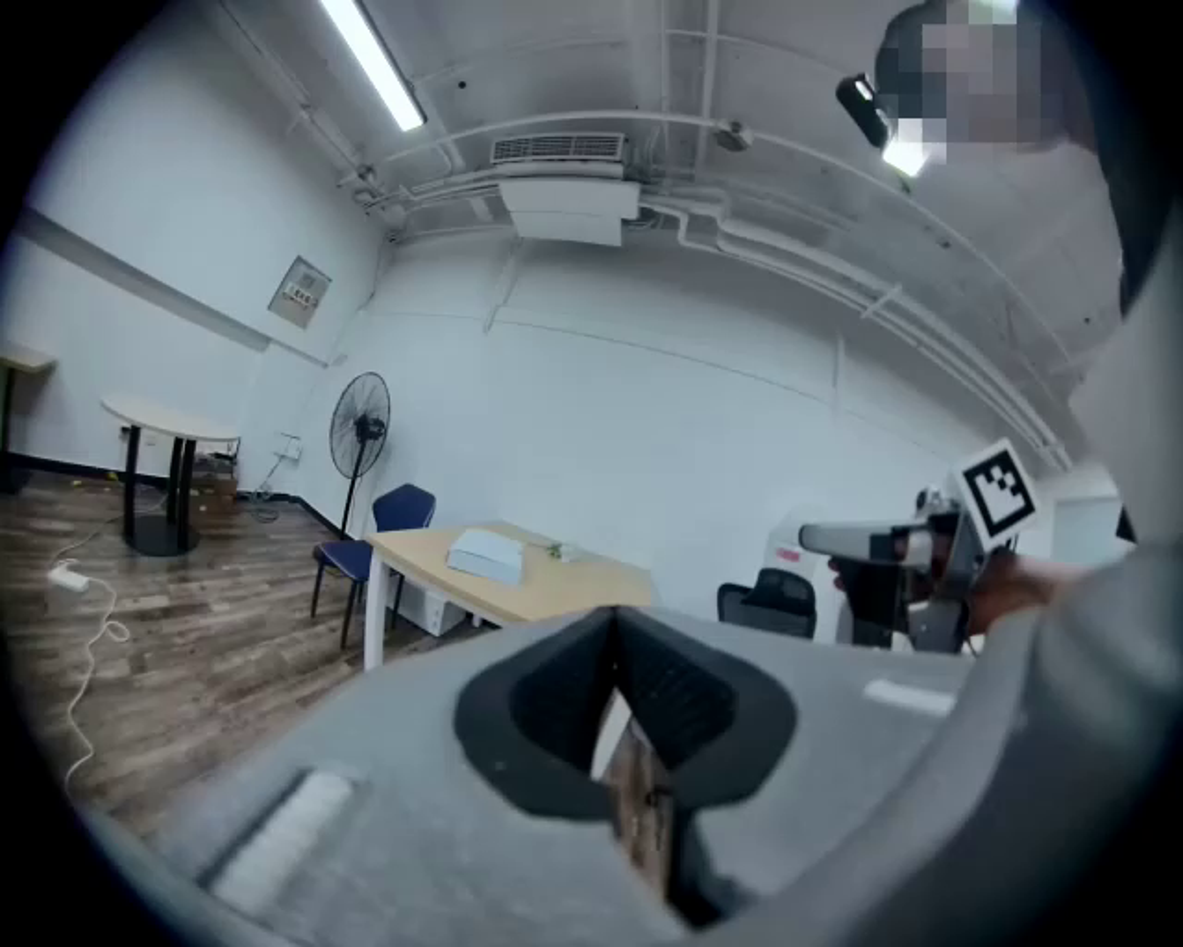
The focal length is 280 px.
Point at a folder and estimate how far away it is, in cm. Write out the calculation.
Pixel: (485, 552)
Opposite edges: (452, 545), (522, 564)
Apparent size = √((522 - 452)² + (564 - 545)²) = 73 px
Actual size ≈ 25.6 cm
Distance from the camera = focal length × actual size / apparent size = 280 × 25.6 / 73 = 98.2 cm
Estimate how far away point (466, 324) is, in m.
2.201
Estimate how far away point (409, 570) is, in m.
0.822
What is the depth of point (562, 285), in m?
2.153
